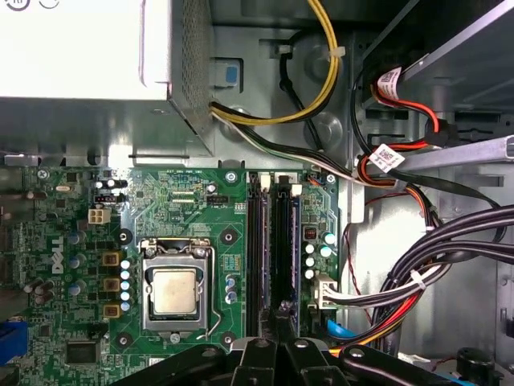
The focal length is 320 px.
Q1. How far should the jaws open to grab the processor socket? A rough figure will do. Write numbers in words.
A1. thirty-two millimetres

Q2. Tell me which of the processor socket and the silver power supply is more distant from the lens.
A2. the processor socket

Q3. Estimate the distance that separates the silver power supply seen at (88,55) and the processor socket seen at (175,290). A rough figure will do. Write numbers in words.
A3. one hundred seventy-four millimetres

